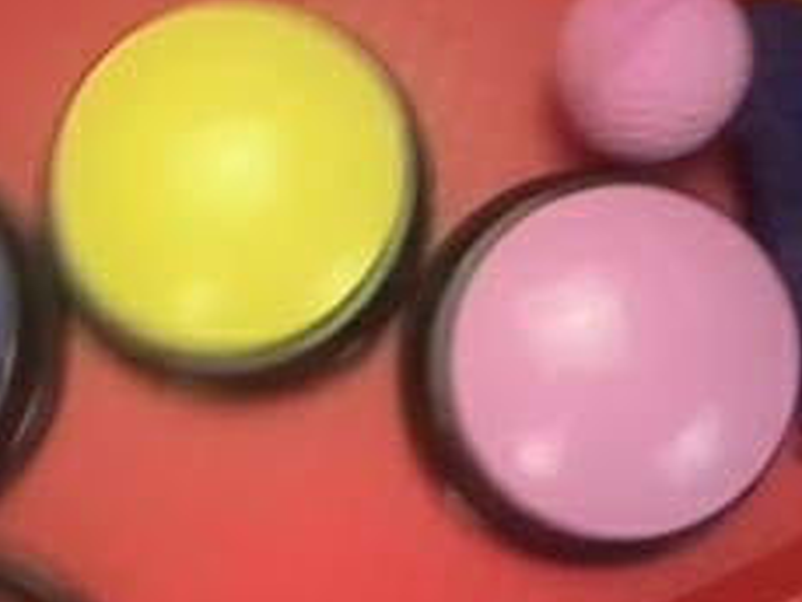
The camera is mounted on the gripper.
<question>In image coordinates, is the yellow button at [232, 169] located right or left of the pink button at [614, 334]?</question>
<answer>Left.</answer>
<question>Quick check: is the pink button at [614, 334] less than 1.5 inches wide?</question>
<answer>No.</answer>
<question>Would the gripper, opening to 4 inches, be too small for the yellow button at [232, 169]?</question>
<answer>No.</answer>
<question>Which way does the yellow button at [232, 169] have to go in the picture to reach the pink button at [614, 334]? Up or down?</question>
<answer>Down.</answer>
